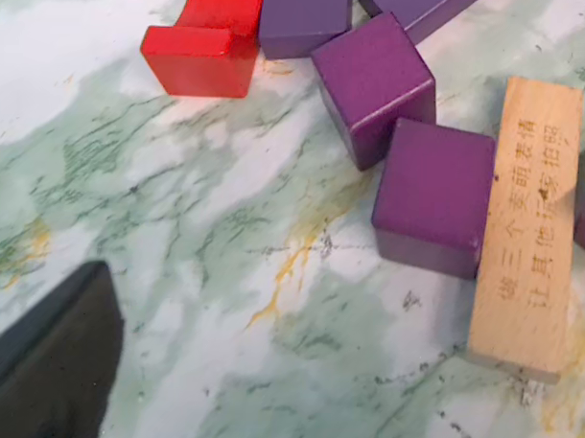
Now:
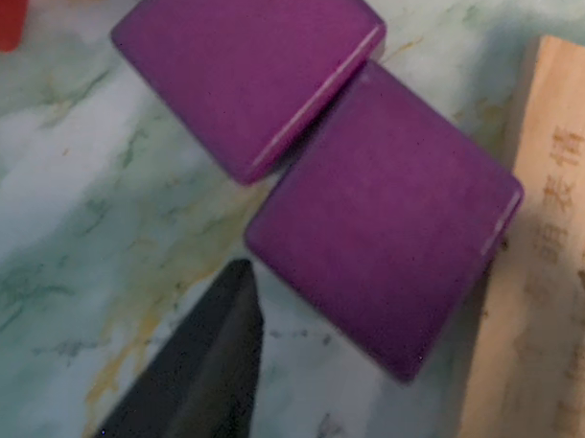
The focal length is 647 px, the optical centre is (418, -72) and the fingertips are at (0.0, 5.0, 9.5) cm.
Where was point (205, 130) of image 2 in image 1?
[347, 112]
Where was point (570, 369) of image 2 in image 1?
[538, 239]
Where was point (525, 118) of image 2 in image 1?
[508, 114]
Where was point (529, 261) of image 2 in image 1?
[511, 185]
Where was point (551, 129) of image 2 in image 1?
[517, 120]
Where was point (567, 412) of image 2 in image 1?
[539, 262]
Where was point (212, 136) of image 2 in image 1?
[350, 115]
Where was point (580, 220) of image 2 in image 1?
[537, 164]
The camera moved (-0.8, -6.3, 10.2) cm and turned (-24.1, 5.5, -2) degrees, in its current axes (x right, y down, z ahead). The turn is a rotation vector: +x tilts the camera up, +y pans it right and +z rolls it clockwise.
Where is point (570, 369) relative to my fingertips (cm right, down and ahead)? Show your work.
Same point in image 1: (538, 239)
Lens distortion: small
With the camera's turn undone = (538, 239) rotated by (24.1, -5.5, 2) degrees = (460, -54)
Parallax in y = -54 - 369 = -423 px
Pixels from centre = -54 - (-72) = 18 px
Depth = (focal length · move down - pixels from centre · move ahead) / parallax = (647 · (-6.3) - 18 · 10.2) / (-423) = (-4076.1 - 183.6) / (-423) = -4259.7 / (-423) = 10.1 cm
Right of the camera ≈ 2.4 cm
Down from the camera ≈ 6.5 cm
Offset = (right, down, depth) - fingertips = (2.4, 6.5, 10.1) - (0.0, 5.0, 9.5) = (2.4, 1.5, 0.6) cm
If I closed now, would that point be between the fingertips? maybe
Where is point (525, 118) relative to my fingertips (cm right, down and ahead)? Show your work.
Same point in image 1: (508, 114)
Lens distortion: small
With the camera's turn undone = (508, 114) rotated by (24.1, -5.5, 2) degrees = (441, -162)
Parallax in y = -162 - 118 = -280 px
Pixels from centre = -162 - (-72) = -90 px
Depth = (focal length · move down - pixels from centre · move ahead) / parallax = (647 · (-6.3) - (-90) · 10.2) / (-280) = (-4076.1 - (-918)) / (-280) = -3158.1 / (-280) = 11.3 cm
Right of the camera ≈ 1.9 cm
Down from the camera ≈ 3.1 cm
Offset = (right, down, depth) - fingertips = (1.9, 3.1, 11.3) - (0.0, 5.0, 9.5) = (1.9, -1.9, 1.8) cm
If I closed now, would that point be between the fingertips? no
